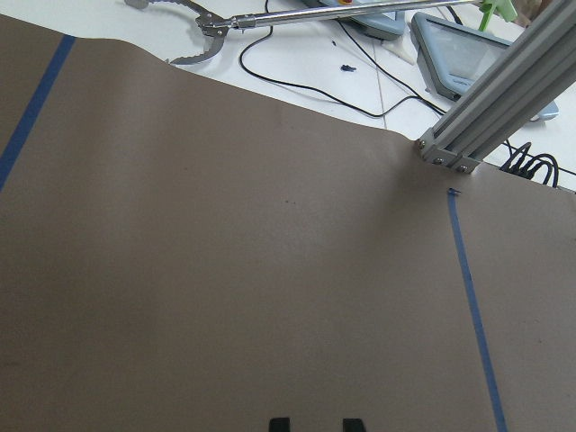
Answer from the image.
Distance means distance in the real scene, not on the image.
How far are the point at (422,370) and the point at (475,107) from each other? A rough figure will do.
0.25 m
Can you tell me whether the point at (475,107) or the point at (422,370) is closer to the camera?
the point at (422,370)
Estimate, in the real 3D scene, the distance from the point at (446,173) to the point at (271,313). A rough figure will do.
0.28 m
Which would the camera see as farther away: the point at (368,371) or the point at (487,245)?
the point at (487,245)
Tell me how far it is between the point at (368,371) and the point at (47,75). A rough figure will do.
0.35 m
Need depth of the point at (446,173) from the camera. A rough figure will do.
0.47 m
